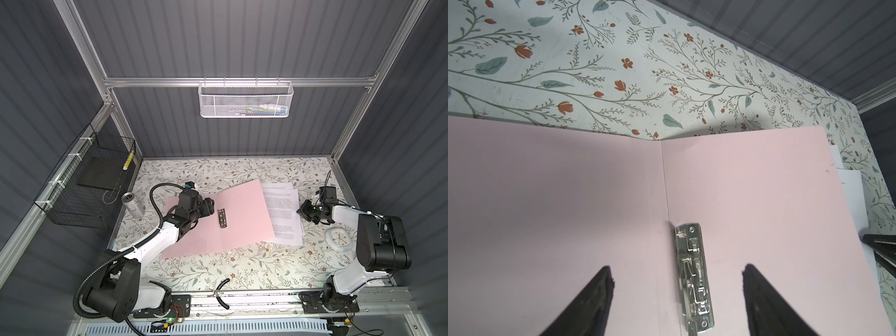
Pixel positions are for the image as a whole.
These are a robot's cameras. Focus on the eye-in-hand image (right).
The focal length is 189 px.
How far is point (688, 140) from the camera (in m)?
0.259
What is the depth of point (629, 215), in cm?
20.3
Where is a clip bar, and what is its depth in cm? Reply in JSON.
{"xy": [694, 279], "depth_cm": 20.1}
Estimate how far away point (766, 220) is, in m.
0.229
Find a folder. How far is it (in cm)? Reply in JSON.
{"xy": [539, 189], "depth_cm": 17.6}
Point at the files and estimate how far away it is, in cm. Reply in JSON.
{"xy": [850, 186], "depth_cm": 42.3}
